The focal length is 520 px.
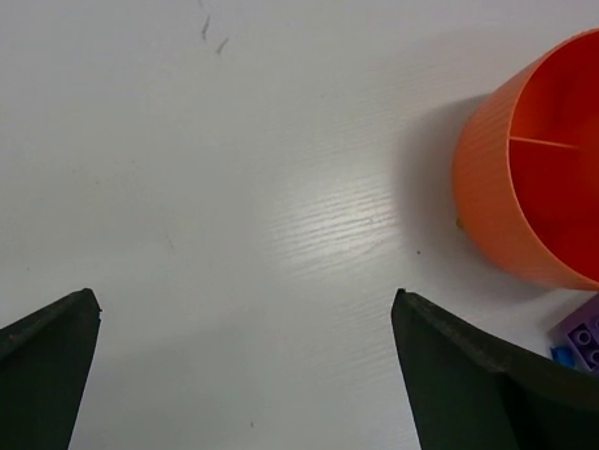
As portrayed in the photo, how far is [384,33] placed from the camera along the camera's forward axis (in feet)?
1.24

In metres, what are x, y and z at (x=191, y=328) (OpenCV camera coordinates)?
(-0.073, 0.069, 0.339)

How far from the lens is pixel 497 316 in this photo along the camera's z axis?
369mm

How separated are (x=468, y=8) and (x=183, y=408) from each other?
1.142 feet

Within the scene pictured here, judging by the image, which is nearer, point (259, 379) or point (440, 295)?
point (259, 379)

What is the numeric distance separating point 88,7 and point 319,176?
7.82 inches

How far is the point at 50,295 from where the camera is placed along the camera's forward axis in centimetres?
32.9

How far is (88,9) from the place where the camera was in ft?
1.15

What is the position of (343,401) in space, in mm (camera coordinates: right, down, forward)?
(30, 120, 348)

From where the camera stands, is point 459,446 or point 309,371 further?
point 309,371

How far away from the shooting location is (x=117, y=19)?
0.35 m

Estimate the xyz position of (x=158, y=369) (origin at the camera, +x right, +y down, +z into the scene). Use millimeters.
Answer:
(-94, 96, 334)

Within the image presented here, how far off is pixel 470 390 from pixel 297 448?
0.901 ft

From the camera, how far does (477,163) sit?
1.056 ft

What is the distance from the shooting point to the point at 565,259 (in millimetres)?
329

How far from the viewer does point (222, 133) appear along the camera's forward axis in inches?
13.95

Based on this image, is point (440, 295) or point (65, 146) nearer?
point (65, 146)

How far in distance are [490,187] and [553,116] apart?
0.318ft

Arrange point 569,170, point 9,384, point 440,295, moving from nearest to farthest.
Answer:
point 9,384 → point 569,170 → point 440,295

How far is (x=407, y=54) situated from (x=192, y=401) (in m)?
0.28

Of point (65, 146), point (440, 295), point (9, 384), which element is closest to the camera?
point (9, 384)

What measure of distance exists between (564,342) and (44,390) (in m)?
0.36

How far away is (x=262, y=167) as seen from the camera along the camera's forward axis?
0.36 m
